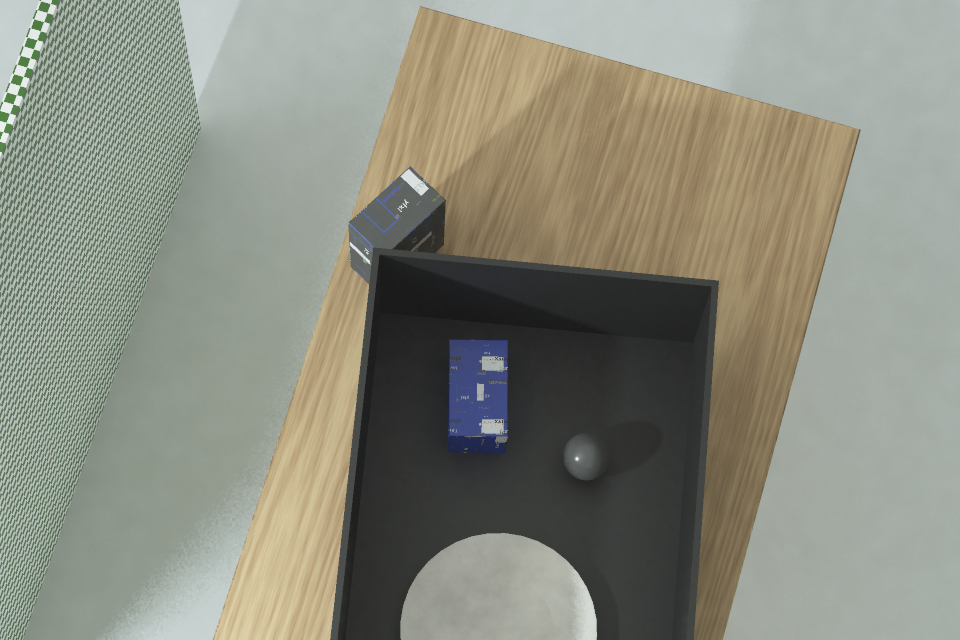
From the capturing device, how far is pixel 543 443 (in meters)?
3.480

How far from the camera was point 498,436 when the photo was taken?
3404mm

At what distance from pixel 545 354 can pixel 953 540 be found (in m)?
0.937

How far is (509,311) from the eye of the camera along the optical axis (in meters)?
3.474

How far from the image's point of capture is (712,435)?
137.45 inches

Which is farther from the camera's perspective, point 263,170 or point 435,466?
point 263,170

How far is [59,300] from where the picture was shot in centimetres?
368.8

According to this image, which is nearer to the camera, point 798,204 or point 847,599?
point 798,204

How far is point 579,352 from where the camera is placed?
11.536ft

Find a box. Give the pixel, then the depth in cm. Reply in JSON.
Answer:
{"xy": [398, 222], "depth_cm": 339.4}

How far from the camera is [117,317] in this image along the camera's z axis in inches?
161.79

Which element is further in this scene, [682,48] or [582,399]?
[682,48]

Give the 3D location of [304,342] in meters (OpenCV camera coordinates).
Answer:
(-0.258, 0.033, 4.239)

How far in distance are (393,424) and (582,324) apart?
0.850 ft

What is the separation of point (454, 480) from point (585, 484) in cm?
15.8

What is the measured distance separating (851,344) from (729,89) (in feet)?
1.440

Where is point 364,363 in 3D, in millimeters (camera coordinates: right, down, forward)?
(-131, 49, 3278)

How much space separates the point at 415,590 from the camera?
133.90 inches
